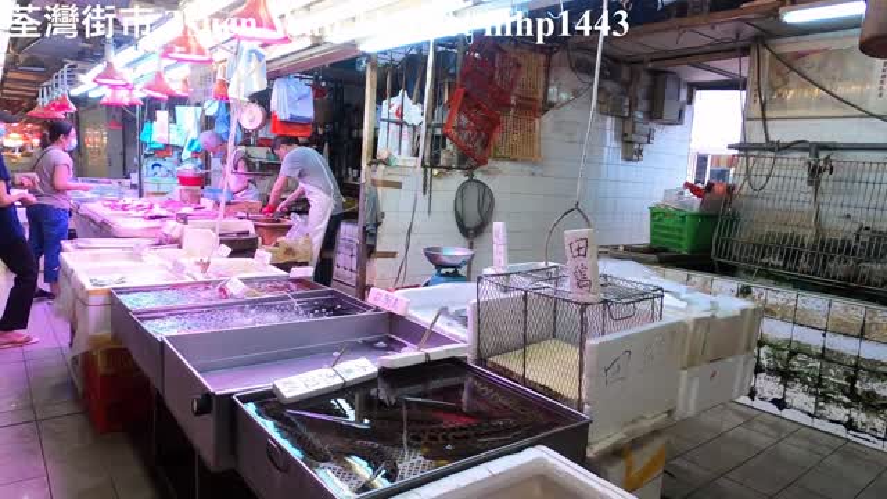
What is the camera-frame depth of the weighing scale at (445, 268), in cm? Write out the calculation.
Edge pixels: (423, 253), (474, 254)
Actual size across the view ≈ 34.4 cm
Apparent size = √((474 − 423)² + (254 − 253)²) = 51 px
Focal length ≈ 580 px
Distance = focal length × actual size / apparent size = 580 × 34.4 / 51 = 391.2 cm
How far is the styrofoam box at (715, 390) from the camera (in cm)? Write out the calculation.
Edge pixels: (674, 416), (753, 354)
Actual size across the view ≈ 39.2 cm
Apparent size = √((753 − 674)² + (416 − 354)²) = 100 px
Distance = focal length × actual size / apparent size = 580 × 39.2 / 100 = 227.4 cm
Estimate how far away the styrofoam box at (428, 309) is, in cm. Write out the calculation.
Edge pixels: (395, 292), (476, 292)
Actual size across the view ≈ 37.3 cm
Apparent size = 476 − 395 = 81 px
Distance = focal length × actual size / apparent size = 580 × 37.3 / 81 = 267.1 cm
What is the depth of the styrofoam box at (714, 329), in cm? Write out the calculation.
Edge pixels: (665, 313), (762, 313)
Actual size across the view ≈ 38.4 cm
Apparent size = 762 − 665 = 97 px
Distance = focal length × actual size / apparent size = 580 × 38.4 / 97 = 229.6 cm
